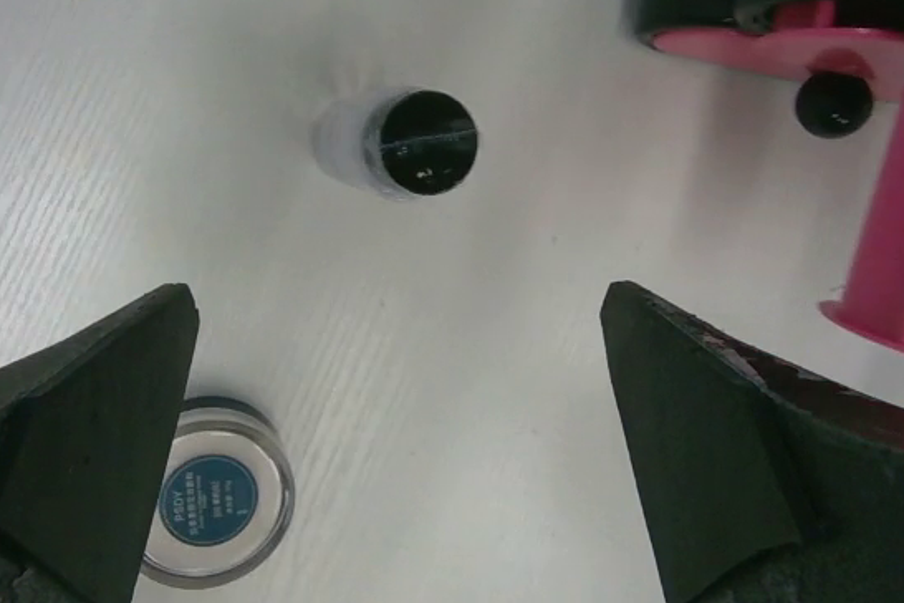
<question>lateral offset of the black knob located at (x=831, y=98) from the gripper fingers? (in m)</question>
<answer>right by 0.180</answer>
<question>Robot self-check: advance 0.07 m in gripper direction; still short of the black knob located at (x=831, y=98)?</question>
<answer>Yes.</answer>
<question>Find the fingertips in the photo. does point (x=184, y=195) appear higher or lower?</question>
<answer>Higher.</answer>
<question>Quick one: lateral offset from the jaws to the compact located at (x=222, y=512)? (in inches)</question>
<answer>left by 2.6</answer>
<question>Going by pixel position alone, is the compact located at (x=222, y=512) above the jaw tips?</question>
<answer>No.</answer>
